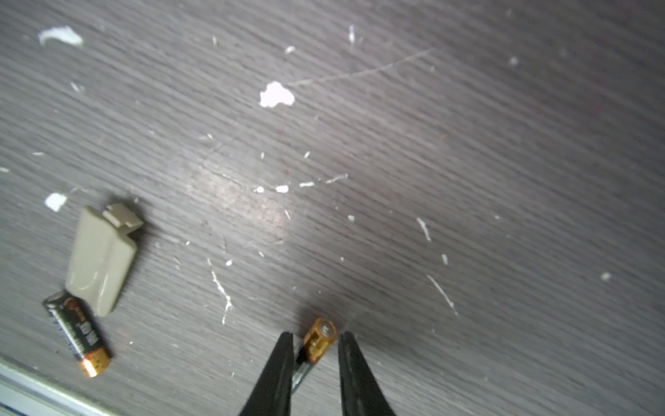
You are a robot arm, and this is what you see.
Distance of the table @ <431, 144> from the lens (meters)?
0.073 m
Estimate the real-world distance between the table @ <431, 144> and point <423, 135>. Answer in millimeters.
4 mm
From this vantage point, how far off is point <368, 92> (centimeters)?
7.1 cm
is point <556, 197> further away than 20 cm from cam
No
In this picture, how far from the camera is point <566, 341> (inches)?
3.5 in
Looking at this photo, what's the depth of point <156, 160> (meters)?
0.087 m
